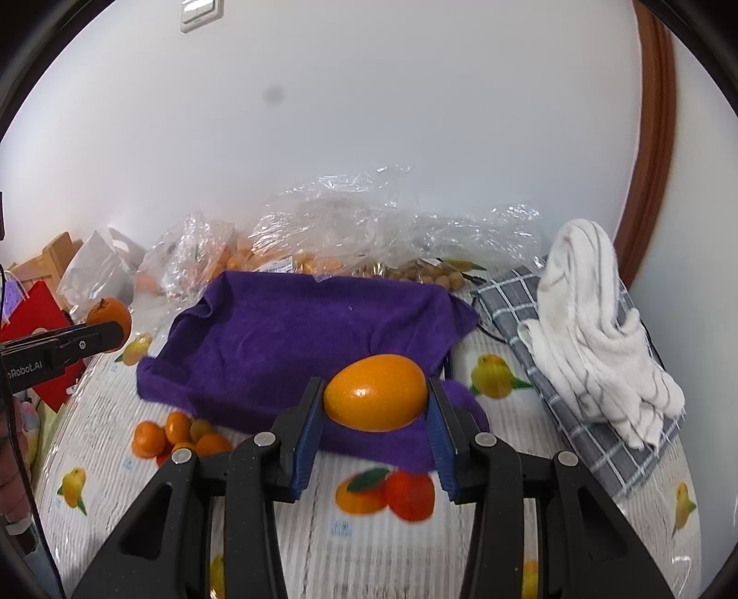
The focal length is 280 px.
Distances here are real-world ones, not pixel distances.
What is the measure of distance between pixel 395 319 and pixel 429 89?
336 millimetres

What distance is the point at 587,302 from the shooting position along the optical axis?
243 mm

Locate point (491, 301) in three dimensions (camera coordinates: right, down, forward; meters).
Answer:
(0.146, -0.016, 0.338)

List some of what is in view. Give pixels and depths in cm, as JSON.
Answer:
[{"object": "fruit-print tablecloth", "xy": [431, 545], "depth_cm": 16.8}, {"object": "oval yellow-orange fruit", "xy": [375, 392], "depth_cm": 10.0}, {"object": "white towel", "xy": [595, 341], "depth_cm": 22.1}]

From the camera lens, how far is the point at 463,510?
188 millimetres

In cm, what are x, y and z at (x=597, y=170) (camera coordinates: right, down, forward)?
(39.6, -25.5, 34.1)

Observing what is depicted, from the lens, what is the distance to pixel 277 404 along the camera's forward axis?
266 millimetres

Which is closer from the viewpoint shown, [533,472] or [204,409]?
[533,472]

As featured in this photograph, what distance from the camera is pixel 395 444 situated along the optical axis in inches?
8.47

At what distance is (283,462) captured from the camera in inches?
2.63

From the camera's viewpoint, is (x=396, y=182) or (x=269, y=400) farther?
(x=396, y=182)

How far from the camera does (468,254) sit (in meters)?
0.339

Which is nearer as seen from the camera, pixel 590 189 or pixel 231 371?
pixel 231 371

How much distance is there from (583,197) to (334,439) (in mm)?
542

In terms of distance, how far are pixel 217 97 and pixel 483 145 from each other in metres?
0.439

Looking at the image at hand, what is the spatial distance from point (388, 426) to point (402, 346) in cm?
22.3

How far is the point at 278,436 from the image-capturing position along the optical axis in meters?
0.076

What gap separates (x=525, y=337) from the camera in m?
0.291
